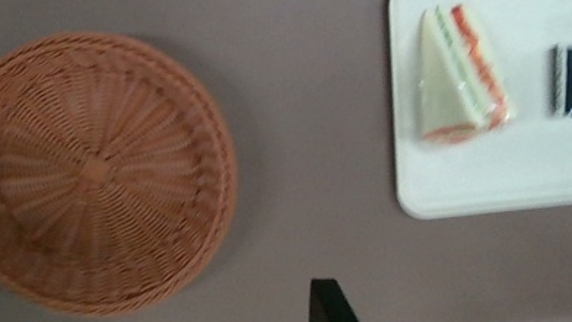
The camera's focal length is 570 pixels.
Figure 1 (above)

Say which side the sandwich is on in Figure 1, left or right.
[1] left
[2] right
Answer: 2
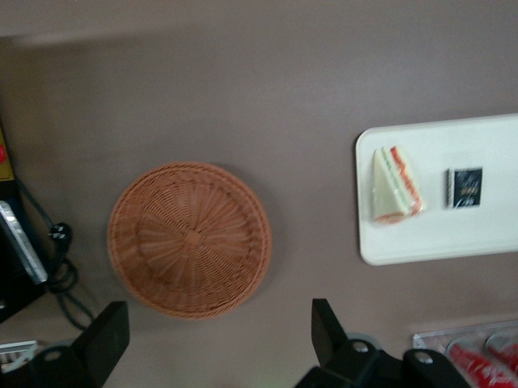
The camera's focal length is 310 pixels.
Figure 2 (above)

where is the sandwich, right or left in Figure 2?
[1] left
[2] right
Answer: 2
